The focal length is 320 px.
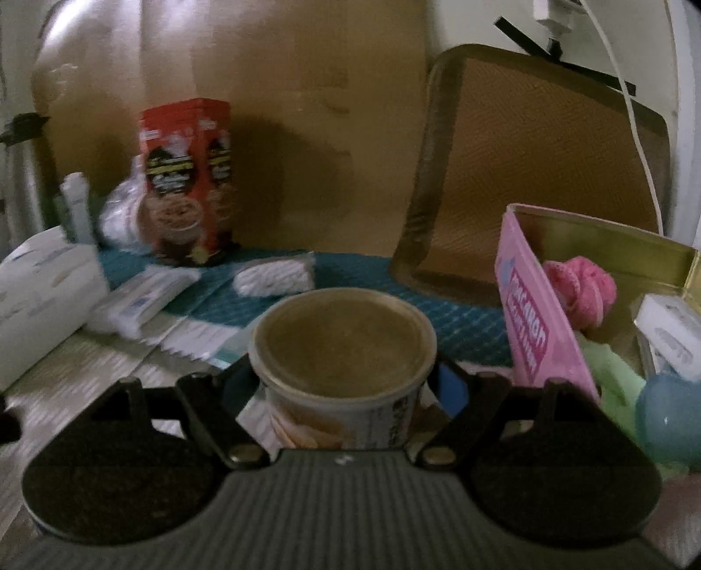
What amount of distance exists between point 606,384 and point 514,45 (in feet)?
1.173

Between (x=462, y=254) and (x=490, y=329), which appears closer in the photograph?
(x=490, y=329)

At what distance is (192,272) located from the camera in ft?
0.966

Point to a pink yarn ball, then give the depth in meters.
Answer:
(579, 284), 0.198 meters

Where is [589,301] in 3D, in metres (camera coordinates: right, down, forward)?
(0.182, 0.015, 0.191)

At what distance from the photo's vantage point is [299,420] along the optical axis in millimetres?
101

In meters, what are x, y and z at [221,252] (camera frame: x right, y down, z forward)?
(-0.138, -0.033, 0.352)

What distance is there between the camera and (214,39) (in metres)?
0.312

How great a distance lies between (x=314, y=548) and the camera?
3.5 centimetres

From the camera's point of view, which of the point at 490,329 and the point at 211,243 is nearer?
the point at 490,329

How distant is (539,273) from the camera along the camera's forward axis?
0.158m

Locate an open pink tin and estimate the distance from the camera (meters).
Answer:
[533, 334], 0.154 meters

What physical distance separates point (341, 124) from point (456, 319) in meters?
0.253

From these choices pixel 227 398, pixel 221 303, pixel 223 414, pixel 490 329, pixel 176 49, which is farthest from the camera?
pixel 176 49

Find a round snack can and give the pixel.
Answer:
(345, 334)

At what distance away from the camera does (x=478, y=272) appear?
1.042ft

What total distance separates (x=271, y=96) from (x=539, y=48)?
1.081 ft

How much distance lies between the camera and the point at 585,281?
0.198 m

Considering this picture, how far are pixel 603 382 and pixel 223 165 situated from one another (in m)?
0.402

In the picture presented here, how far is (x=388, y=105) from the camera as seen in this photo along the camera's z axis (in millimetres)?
327
